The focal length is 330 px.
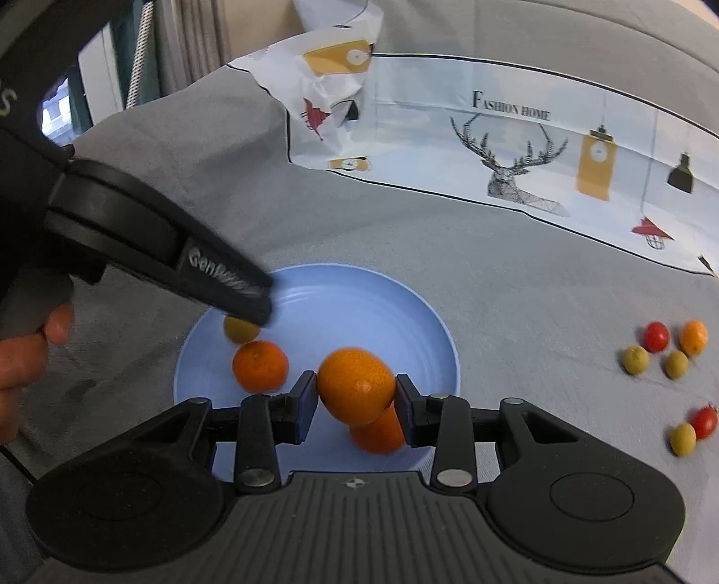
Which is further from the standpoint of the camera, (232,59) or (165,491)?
(232,59)

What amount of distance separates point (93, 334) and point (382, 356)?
250mm

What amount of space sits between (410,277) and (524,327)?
4.52 inches

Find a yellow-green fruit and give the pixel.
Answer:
(239, 329)

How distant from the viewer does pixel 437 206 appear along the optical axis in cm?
39.6

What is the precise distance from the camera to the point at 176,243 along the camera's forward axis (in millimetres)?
85

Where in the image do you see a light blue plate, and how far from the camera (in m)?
(350,304), 0.275 m

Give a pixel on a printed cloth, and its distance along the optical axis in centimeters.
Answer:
(508, 147), 46.0 centimeters

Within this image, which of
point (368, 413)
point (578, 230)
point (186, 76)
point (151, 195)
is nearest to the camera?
point (151, 195)

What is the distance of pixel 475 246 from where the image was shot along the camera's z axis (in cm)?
34.3

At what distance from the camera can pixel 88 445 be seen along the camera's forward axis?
184 millimetres

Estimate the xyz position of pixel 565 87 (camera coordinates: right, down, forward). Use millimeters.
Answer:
(316, -326, 360)

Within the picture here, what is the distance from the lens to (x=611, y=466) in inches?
1.95

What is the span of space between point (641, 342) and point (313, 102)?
534 mm

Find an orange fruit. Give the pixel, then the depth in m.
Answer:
[356, 386], 0.121 m

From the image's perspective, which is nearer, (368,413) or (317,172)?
(368,413)

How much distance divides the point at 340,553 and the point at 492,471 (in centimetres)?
17.8

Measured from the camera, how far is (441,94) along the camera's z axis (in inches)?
17.90

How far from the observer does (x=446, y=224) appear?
368mm

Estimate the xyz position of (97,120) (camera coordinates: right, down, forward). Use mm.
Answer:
(-783, -546, 673)

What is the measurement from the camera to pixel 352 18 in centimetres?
40.0
